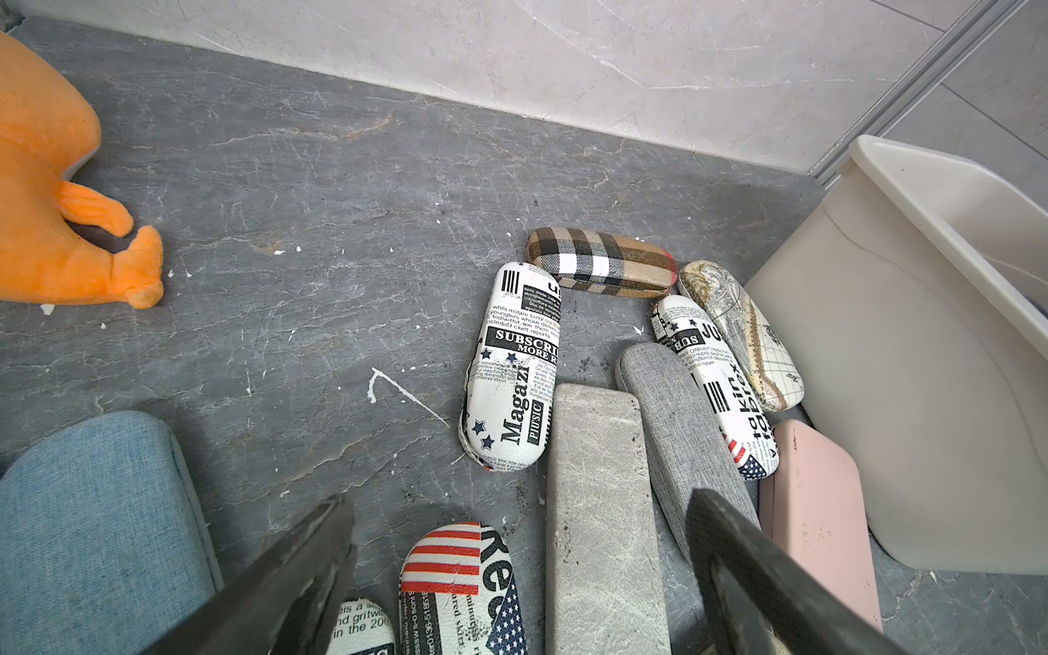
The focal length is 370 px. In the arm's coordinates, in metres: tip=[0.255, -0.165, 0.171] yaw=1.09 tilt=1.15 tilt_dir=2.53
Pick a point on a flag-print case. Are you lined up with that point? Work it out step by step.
Flag-print case: pixel (454, 567)
Where the gripper would land, going straight down: (458, 570)
Offset right in the picture ≈ -0.003 m
Offset up in the picture ≈ 0.001 m
Picture right, in the arm's axes = (cos(yaw), sin(yaw)) = (cos(1.09), sin(1.09)) = (0.462, 0.887)
Picture up, in the arm's axes = (-sin(yaw), cos(yaw)) = (-0.887, 0.462)
Move = offset right · picture right + offset up · picture up = -0.003 · (0.462, 0.887) + 0.001 · (-0.887, 0.462) = (-0.002, -0.002) m
New position = tip + move = (0.255, -0.165) + (-0.002, -0.002) = (0.253, -0.167) m
Length of the move = √((-0.002)² + (-0.002)²) = 0.003 m
Lined up (within 0.02 m)? 0.003 < 0.02, so yes
